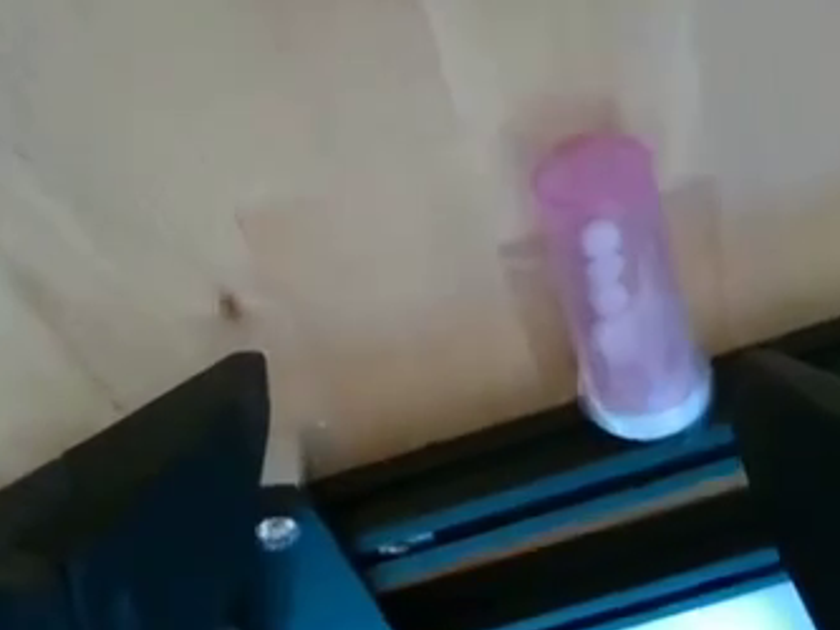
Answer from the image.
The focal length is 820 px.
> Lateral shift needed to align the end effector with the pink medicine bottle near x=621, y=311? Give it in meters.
right 0.03
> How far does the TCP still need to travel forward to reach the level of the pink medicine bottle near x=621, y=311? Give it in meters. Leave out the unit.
0.07
